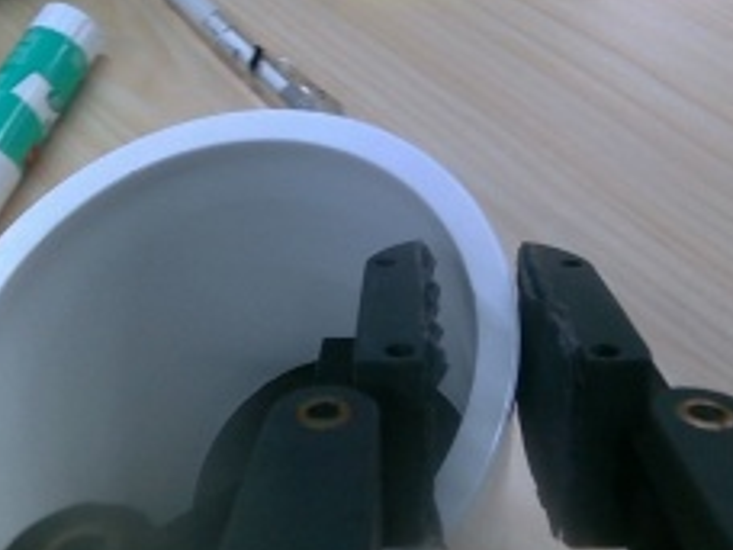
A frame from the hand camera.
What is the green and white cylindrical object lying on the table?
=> it looks like a glue stick
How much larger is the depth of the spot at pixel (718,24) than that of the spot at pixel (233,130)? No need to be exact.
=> approx. 13 centimeters
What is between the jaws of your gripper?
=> the rim of a white container
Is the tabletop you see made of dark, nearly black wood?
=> No, the tabletop is a light wood colour.
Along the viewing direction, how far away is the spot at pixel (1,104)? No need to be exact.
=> approx. 25 centimeters
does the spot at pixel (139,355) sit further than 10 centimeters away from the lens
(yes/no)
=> yes
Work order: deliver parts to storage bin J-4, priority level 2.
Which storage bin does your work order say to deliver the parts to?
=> The work order says to deliver the parts to storage bin J-4.
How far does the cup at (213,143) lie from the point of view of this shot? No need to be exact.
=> approx. 12 centimeters
